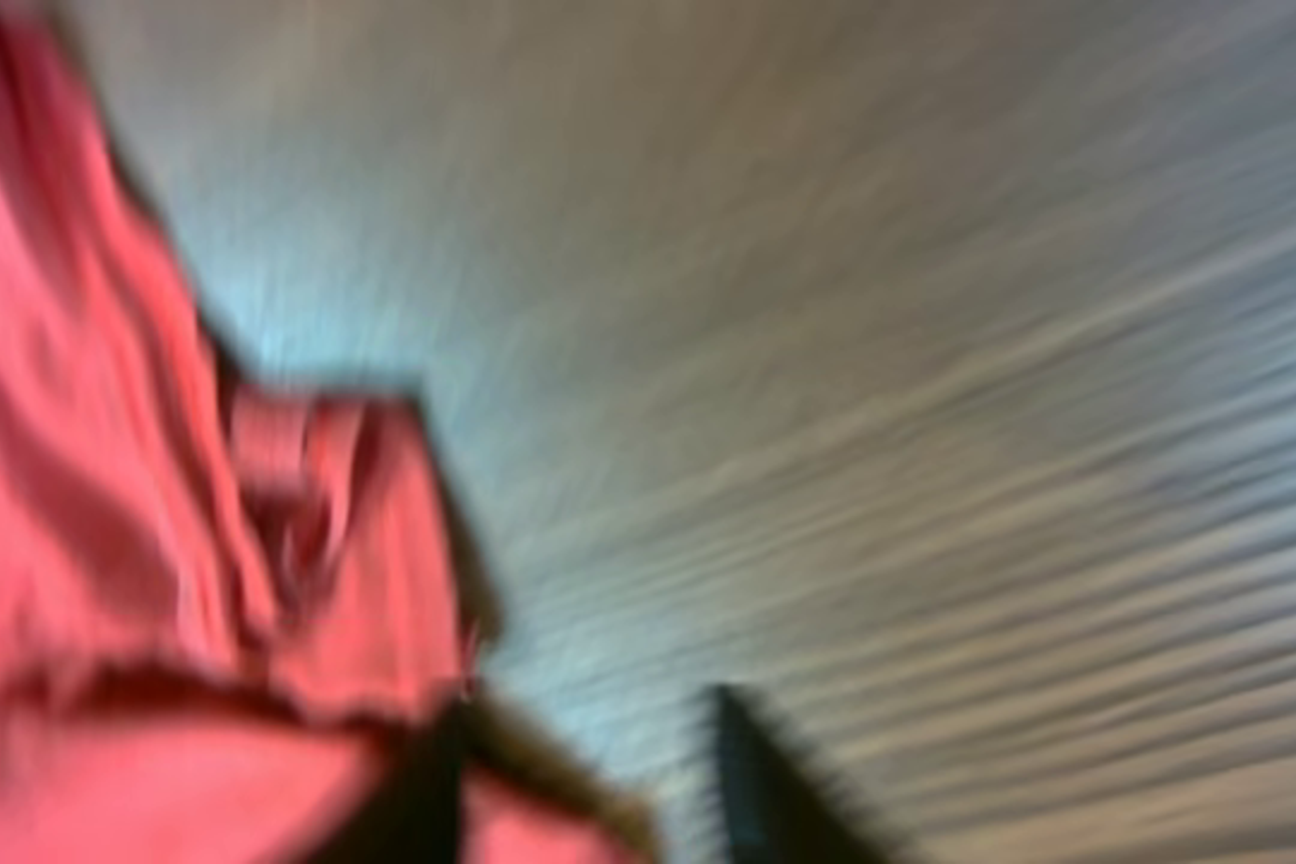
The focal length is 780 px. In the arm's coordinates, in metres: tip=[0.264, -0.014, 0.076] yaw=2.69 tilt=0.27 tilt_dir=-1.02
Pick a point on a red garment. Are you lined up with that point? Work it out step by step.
Red garment: pixel (130, 524)
Going straight down, the gripper lands at: (696, 478)
Error right in the image ≈ -0.162 m
Error up in the image ≈ -0.030 m
Image right, in the arm's axes = (cos(yaw), sin(yaw)) = (cos(2.69), sin(2.69)) = (-0.900, 0.436)
Image up, in the arm's axes = (-sin(yaw), cos(yaw)) = (-0.436, -0.900)
Move = error right × image right + error up × image up = -0.162 × (-0.900, 0.436) + (-0.030) × (-0.436, -0.900) = (0.159, -0.044) m
New position = tip + move = (0.264, -0.014) + (0.159, -0.044) = (0.423, -0.058) m
Distance to move = √(0.159² + (-0.044)²) = 0.165 m
Lined up (within 0.02 m)? 0.165 ≥ 0.02, so no
